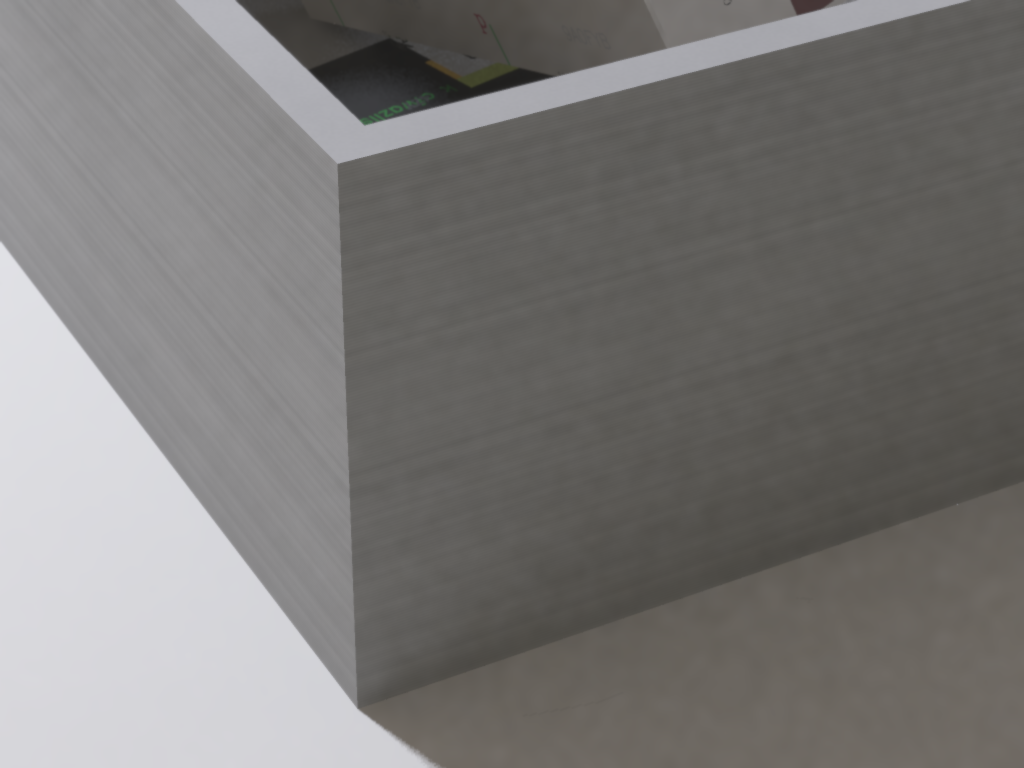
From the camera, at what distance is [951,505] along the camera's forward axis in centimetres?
61.2

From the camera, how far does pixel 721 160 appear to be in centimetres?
53.2

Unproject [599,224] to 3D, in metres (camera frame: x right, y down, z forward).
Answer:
(0.016, -0.029, 0.526)

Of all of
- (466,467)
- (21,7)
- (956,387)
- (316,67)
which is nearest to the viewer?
(466,467)

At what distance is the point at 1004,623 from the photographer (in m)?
0.580

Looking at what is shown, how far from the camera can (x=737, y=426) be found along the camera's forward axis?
569 mm

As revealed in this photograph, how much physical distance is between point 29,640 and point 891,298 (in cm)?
18.3

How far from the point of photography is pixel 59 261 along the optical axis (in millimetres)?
660

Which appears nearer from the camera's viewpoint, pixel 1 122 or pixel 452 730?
pixel 452 730

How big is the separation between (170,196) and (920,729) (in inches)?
7.08

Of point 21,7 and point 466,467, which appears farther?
point 21,7

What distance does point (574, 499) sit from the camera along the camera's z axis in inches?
21.95

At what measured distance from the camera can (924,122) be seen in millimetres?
553

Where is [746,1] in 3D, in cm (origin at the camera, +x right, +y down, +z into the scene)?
(5.0, -8.2, 62.1)

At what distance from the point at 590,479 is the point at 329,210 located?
8.8cm

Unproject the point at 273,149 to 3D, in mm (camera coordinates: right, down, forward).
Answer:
(-42, -42, 516)

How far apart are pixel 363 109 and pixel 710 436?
0.197 meters

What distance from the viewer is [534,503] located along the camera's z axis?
0.553m

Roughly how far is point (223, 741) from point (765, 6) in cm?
19.9

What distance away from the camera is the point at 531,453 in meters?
0.546

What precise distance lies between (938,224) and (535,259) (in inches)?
3.62

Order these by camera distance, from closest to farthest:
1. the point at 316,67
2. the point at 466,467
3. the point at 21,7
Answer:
1. the point at 466,467
2. the point at 21,7
3. the point at 316,67

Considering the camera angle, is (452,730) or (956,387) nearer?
(452,730)
